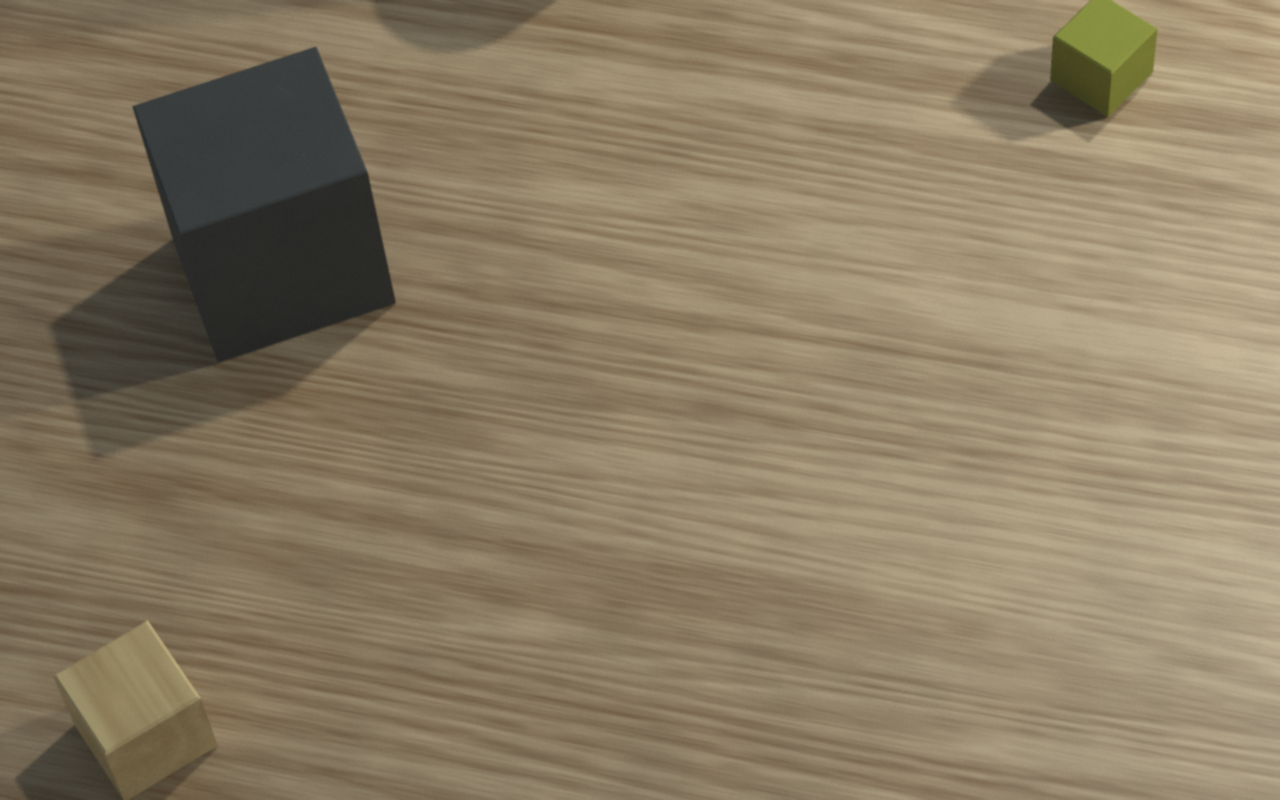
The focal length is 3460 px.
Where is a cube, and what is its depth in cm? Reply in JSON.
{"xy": [1103, 55], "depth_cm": 150.3}
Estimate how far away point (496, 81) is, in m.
1.558
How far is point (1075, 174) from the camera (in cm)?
151.0
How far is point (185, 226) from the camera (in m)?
1.404
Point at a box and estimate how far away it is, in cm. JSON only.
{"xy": [267, 203], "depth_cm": 140.8}
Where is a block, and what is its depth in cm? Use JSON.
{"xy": [136, 710], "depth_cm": 134.7}
